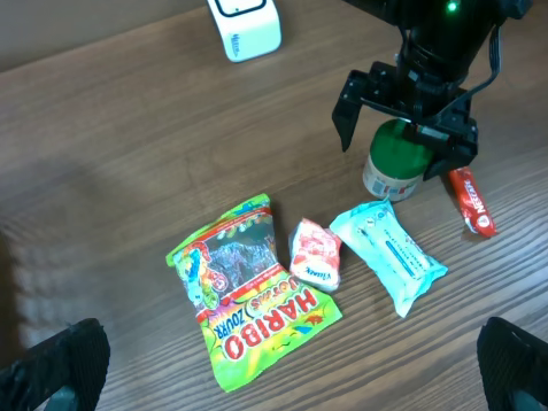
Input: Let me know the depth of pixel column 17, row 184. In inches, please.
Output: 20.2 in.
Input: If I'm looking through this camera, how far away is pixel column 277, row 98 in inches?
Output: 21.4 in.
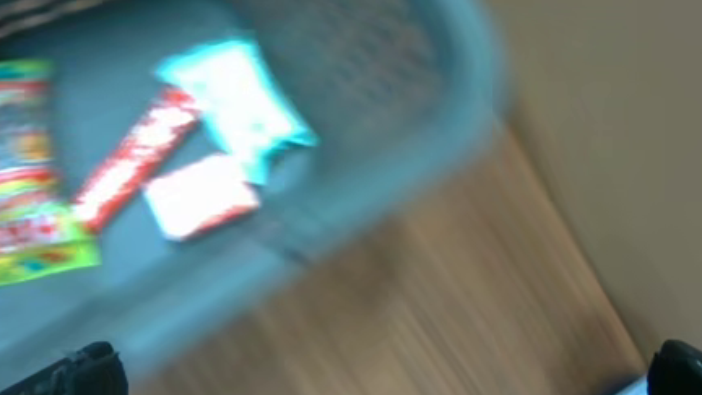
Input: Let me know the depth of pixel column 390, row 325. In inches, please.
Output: 21.8 in.
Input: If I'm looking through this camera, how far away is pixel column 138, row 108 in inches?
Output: 18.6 in.
